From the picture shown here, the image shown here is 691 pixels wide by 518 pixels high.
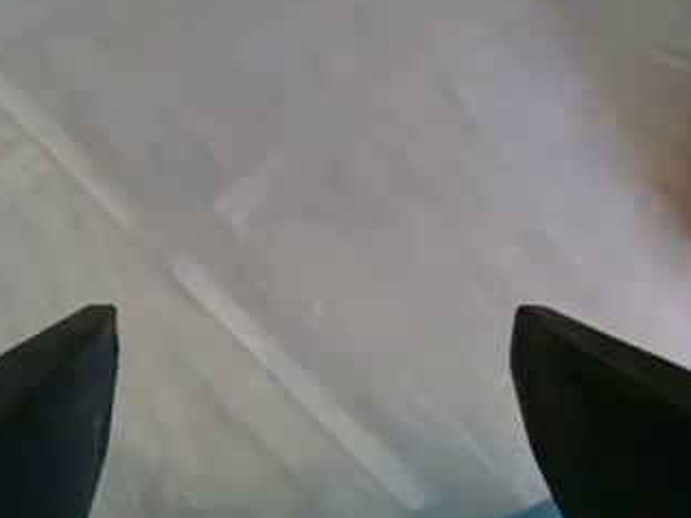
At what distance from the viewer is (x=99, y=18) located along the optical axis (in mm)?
249

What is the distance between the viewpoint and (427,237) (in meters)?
0.24

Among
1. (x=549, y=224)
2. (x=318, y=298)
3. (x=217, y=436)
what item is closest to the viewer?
(x=217, y=436)

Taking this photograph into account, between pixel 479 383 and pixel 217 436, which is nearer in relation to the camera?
pixel 217 436

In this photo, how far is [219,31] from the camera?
25.7cm

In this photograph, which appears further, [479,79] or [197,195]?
[479,79]

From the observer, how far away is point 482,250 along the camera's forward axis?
0.24 metres

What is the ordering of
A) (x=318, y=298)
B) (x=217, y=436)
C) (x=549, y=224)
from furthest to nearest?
(x=549, y=224)
(x=318, y=298)
(x=217, y=436)

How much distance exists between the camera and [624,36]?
0.29 metres

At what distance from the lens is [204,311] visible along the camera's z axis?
216 millimetres

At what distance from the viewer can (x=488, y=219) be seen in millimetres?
248

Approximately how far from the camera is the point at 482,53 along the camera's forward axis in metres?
0.28

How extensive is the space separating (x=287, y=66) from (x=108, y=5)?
7.1cm

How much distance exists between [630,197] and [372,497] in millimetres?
139

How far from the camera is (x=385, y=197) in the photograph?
0.24 metres

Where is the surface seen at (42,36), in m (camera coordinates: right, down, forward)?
(-0.110, -0.081, 0.241)

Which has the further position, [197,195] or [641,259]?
[641,259]

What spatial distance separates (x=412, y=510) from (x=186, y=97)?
0.15m

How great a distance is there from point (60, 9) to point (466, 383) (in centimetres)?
19.3

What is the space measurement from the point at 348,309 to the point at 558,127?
10.8 centimetres

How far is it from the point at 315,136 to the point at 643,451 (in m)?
0.18

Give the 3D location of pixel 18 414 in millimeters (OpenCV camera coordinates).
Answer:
(-32, 15, 66)

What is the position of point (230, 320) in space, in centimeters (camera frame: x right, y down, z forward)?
(-3.6, 1.9, 21.7)
